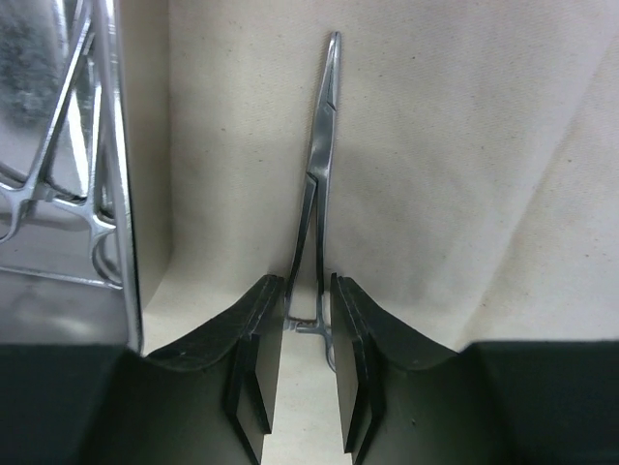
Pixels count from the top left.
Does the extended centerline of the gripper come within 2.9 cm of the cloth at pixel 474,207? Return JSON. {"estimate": false}
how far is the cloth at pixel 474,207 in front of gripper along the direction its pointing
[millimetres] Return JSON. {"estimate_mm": 7}
